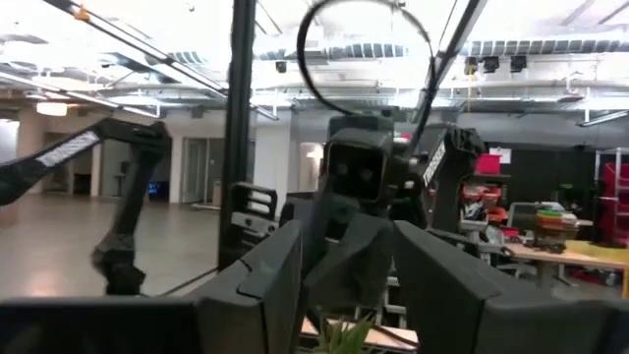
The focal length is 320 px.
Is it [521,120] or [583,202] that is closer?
[583,202]

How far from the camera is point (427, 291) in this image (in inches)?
3.10

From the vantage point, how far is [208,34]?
3.713 metres

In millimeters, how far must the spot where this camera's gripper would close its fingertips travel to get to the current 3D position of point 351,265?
88

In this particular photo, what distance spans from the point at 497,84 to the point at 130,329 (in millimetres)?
4986

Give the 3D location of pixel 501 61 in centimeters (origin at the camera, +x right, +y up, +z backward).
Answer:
(236.2, 149.1, -399.4)

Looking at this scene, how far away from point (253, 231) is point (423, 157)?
0.264 metres

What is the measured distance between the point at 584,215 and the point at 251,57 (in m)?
4.658

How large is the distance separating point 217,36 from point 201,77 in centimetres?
97.7

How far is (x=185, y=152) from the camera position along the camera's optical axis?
532.3 centimetres

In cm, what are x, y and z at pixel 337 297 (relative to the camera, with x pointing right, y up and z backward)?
(1.2, -6.8, -18.2)

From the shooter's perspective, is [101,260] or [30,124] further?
[30,124]

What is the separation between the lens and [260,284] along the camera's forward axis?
0.064 meters

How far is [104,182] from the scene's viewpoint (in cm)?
522.3

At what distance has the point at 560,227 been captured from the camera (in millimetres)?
2211

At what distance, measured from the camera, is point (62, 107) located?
5.008 meters

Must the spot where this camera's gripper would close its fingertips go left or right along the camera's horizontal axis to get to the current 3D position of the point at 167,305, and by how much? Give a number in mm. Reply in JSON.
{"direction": "left", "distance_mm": 27}

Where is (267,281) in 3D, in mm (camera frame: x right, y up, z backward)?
(-10, -21, -65)

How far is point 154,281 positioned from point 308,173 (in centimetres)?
287.0

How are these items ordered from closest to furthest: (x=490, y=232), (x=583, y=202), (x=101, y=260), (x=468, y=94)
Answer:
1. (x=101, y=260)
2. (x=490, y=232)
3. (x=583, y=202)
4. (x=468, y=94)

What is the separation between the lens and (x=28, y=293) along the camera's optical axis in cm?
259.6

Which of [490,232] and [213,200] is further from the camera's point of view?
[213,200]

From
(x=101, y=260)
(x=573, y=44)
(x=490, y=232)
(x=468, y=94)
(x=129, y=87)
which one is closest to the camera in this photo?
(x=101, y=260)

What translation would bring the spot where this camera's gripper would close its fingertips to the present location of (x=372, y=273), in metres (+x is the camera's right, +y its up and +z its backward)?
(0.026, -0.043, -0.095)

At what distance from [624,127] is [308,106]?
4.440m

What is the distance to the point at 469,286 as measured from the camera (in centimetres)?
6.1

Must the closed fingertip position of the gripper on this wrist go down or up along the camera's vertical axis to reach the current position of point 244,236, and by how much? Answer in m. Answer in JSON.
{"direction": "down", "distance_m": 0.030}
